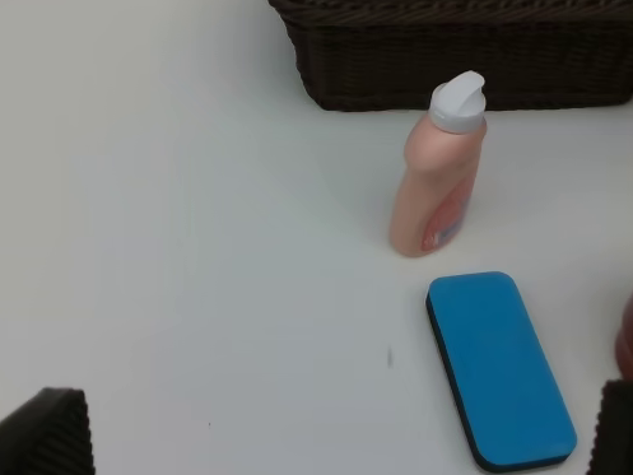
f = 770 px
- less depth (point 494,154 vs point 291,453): point 291,453
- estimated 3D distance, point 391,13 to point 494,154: 137 millimetres
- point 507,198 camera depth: 518 millimetres
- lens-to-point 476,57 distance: 515 millimetres
